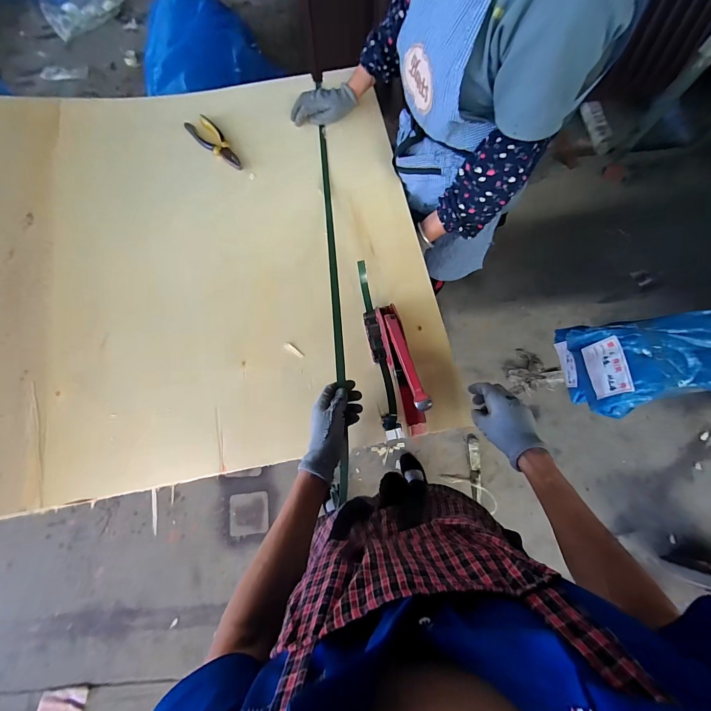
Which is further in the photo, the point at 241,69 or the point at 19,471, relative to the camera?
the point at 241,69

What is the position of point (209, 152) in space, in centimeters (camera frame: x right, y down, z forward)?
(-37.1, -51.8, 81.6)

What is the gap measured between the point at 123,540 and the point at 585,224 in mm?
2738

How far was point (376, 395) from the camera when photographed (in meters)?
0.614

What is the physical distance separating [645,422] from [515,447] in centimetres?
158.5

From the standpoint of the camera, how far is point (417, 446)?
1438 millimetres

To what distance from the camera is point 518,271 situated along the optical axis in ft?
5.884

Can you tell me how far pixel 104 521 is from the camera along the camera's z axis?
1356 mm

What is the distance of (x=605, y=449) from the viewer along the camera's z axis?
1.469 meters

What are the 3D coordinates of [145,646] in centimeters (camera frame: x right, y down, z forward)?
(-82.2, 113.7, 125.5)

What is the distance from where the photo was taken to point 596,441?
147.6 centimetres

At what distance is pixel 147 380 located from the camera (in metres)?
0.669

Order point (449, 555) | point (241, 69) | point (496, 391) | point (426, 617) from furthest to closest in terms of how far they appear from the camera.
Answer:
point (241, 69)
point (496, 391)
point (449, 555)
point (426, 617)

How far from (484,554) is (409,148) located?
792 millimetres

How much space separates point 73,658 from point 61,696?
0.353 feet

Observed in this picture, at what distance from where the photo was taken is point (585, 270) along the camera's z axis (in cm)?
177.2

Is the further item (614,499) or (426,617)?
(614,499)

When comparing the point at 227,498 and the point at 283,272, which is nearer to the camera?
the point at 283,272

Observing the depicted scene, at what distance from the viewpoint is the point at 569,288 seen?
70.87 inches

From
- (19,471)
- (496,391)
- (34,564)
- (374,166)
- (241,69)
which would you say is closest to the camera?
(496,391)

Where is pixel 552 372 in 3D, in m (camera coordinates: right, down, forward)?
(0.951, 0.082, 1.552)

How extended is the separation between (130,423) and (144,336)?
0.184 m

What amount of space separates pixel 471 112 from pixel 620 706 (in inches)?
29.03
